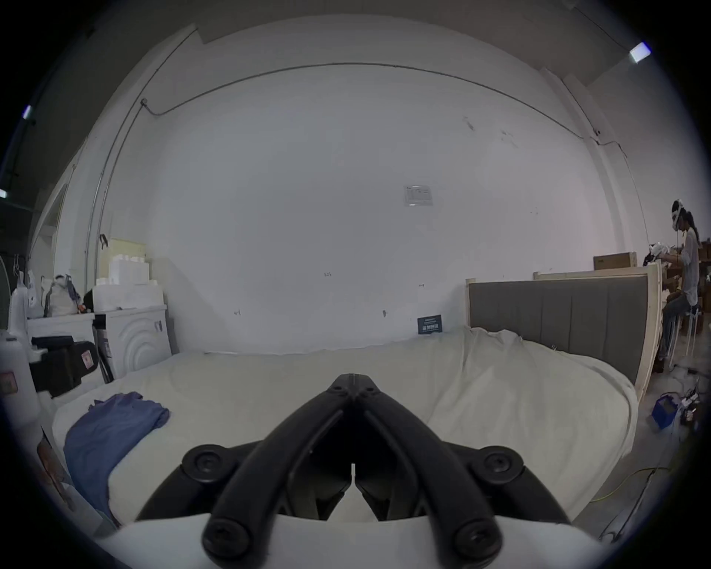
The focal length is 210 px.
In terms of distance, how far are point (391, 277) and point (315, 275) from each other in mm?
488

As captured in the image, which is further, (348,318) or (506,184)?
(506,184)

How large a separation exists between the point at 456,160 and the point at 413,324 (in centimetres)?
138.1

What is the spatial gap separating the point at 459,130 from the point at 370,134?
883 millimetres

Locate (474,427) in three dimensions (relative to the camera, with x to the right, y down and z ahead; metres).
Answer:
(0.283, 0.338, 0.372)

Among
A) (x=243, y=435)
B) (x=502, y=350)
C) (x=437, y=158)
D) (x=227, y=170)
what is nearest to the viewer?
(x=243, y=435)

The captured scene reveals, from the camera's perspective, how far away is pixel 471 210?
4.658 ft

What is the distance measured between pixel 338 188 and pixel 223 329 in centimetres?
126.1

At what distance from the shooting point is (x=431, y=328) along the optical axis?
135.9cm

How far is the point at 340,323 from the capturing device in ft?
4.313

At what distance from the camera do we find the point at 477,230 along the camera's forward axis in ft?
4.651

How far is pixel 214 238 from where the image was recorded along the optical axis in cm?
126.8

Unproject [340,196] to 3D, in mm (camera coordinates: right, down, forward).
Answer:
(-103, -598, 1342)

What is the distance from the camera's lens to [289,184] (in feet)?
4.325

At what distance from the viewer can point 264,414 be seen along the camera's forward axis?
50.5 centimetres

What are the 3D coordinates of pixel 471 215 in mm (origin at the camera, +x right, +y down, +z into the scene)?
(894, -535, 1418)

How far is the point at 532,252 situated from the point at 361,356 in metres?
1.776

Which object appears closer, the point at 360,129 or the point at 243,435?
the point at 243,435

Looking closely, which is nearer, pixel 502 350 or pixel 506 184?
pixel 502 350

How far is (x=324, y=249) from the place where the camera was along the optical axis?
132.5 cm

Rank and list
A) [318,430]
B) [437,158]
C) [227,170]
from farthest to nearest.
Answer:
[437,158] > [227,170] > [318,430]

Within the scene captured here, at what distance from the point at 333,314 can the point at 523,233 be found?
178.0 cm

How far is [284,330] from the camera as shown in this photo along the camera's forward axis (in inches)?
50.58
